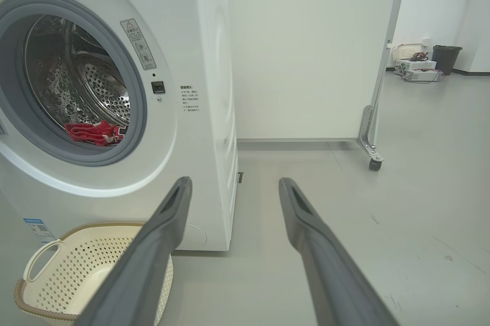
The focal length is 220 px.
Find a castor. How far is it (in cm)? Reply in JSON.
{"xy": [373, 165], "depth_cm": 88.5}
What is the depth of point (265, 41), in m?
0.821
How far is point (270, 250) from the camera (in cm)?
62.2
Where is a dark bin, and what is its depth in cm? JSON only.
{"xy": [446, 59], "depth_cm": 200.8}
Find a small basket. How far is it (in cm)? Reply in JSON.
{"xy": [407, 52], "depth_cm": 225.2}
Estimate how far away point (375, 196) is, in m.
0.776
